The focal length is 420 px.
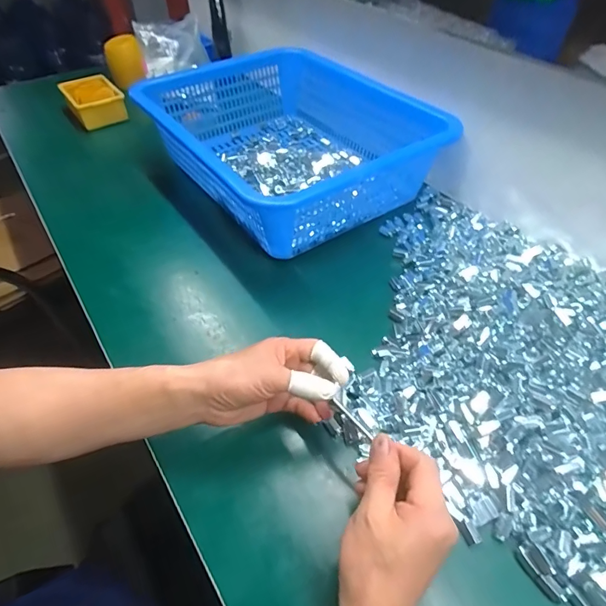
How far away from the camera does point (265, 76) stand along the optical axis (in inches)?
33.21

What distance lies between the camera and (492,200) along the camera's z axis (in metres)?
0.66

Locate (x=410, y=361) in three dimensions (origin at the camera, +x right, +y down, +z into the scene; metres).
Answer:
(0.118, 0.064, 0.457)

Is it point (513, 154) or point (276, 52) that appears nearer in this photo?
point (513, 154)

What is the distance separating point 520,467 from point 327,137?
27.62 inches

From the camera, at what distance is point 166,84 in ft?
2.49

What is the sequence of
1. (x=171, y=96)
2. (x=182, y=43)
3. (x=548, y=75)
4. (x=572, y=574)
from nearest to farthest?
(x=572, y=574) → (x=548, y=75) → (x=171, y=96) → (x=182, y=43)

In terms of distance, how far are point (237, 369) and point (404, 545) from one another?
0.18m

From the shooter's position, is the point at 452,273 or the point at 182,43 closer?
the point at 452,273

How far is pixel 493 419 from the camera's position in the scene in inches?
15.75

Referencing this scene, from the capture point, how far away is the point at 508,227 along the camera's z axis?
62.4 cm

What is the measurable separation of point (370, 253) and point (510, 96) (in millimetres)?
331

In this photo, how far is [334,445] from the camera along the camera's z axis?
16.59 inches

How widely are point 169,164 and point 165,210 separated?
0.11 metres

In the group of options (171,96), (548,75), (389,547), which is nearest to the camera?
(389,547)

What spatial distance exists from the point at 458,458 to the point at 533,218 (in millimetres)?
401

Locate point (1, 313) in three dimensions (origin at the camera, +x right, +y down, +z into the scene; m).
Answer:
(-0.698, 0.025, 0.966)

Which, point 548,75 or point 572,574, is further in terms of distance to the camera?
point 548,75

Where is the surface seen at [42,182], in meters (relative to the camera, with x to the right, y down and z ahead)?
(-0.517, -0.240, 0.827)

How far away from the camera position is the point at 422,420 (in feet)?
1.36

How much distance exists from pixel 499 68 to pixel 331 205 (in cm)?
37.8

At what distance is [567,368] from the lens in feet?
1.36

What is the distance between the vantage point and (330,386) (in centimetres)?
36.9
